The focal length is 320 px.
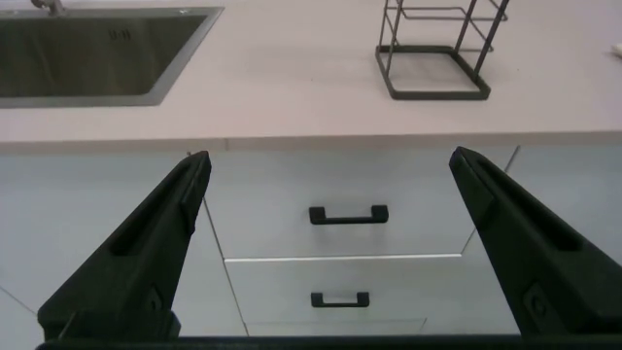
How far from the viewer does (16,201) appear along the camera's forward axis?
0.390 m

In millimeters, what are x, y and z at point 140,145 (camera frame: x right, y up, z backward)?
(-166, 34, -310)

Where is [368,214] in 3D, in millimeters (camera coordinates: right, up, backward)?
(77, -45, -416)

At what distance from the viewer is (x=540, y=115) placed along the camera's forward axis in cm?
34.4

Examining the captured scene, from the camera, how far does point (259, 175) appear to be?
14.37 inches

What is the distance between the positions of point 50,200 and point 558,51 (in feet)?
2.473

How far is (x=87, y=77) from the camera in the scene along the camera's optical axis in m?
0.678

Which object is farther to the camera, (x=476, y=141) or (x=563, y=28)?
(x=563, y=28)

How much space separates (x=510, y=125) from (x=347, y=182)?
0.595 ft

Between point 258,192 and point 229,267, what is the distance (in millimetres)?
175

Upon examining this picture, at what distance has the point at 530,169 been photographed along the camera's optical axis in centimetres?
36.8

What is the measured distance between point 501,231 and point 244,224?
0.361 metres

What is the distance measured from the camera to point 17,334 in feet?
2.104

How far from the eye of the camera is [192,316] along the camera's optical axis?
603 mm

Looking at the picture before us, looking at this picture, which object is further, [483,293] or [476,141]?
[483,293]

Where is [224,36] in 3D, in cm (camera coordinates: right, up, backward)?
(-14.4, 24.2, -53.2)

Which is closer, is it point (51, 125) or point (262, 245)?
point (51, 125)

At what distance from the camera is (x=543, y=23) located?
60.9 centimetres

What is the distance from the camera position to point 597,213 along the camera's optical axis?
42.4cm

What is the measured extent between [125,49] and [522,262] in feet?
2.538

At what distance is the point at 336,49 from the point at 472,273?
1.389ft
